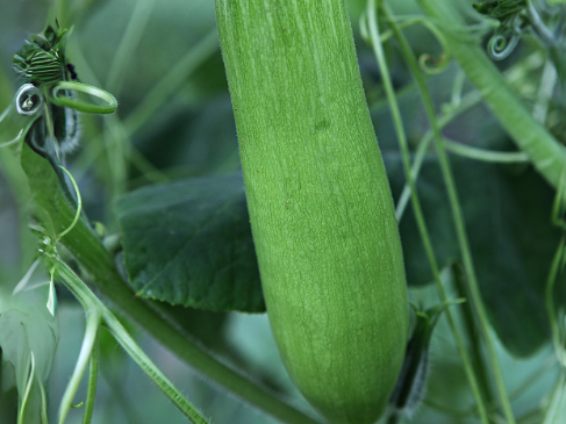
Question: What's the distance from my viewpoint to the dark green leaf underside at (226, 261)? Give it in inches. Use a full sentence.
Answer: The depth of the dark green leaf underside at (226, 261) is 16.0 inches.

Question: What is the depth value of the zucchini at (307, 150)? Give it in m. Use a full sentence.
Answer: The zucchini at (307, 150) has a depth from the camera of 0.338 meters.

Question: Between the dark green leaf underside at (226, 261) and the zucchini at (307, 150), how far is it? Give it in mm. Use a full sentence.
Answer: The direct distance between the zucchini at (307, 150) and the dark green leaf underside at (226, 261) works out to 87 millimeters.

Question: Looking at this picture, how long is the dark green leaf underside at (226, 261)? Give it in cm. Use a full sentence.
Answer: Measured end to end, the dark green leaf underside at (226, 261) is approximately 17.5 centimeters.

